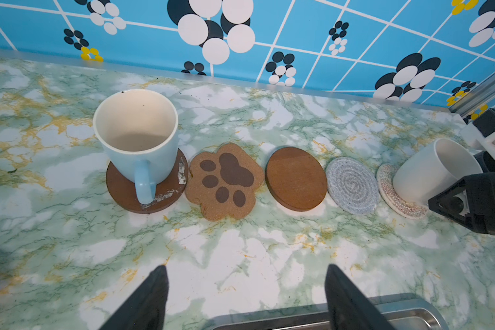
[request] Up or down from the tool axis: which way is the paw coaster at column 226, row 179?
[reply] down
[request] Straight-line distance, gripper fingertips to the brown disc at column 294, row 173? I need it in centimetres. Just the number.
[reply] 30.2
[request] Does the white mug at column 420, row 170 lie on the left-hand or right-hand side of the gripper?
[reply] right
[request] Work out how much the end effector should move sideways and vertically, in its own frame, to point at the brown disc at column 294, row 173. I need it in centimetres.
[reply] 9.1 right, then 11.5 down
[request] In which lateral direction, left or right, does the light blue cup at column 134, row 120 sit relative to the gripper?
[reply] left
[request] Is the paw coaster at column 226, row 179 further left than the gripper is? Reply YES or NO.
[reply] YES.
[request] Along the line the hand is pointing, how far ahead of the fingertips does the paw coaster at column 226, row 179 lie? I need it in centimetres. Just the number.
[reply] 23.5
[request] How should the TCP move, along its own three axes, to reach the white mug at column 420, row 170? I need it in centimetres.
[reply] 28.9 right, then 9.8 down, then 24.4 forward
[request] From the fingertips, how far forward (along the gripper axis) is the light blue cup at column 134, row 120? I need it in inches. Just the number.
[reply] 8.1
